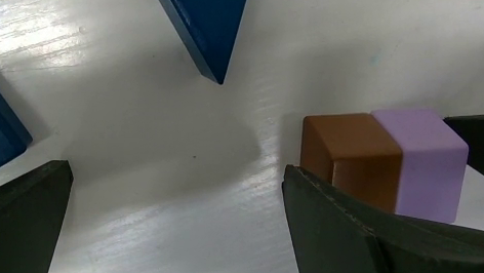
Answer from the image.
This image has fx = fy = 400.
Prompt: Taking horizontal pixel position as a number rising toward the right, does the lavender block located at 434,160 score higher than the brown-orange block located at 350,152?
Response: yes

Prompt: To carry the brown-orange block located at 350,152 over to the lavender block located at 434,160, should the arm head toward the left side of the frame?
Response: no

